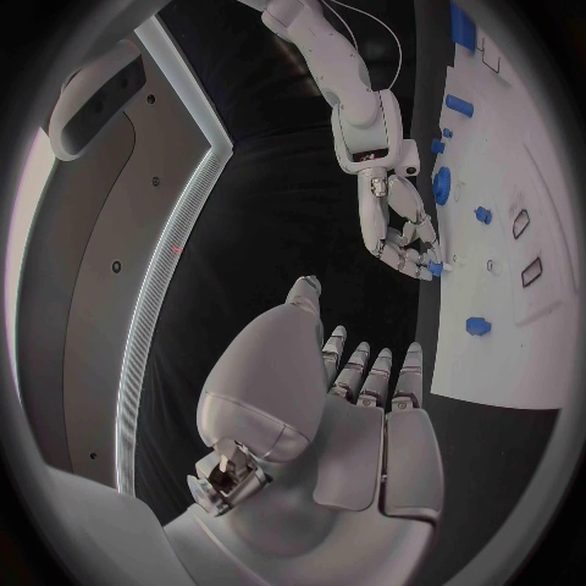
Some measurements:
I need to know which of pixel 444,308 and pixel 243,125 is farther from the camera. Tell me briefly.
That's pixel 243,125.

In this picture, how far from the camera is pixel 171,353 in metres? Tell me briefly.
Looks like 0.906m.

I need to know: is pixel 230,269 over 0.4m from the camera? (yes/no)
yes

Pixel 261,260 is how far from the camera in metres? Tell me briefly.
It's about 0.842m away.

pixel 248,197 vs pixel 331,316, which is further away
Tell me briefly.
Pixel 248,197 lies farther out.

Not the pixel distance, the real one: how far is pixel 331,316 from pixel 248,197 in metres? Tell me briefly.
0.887m or so.

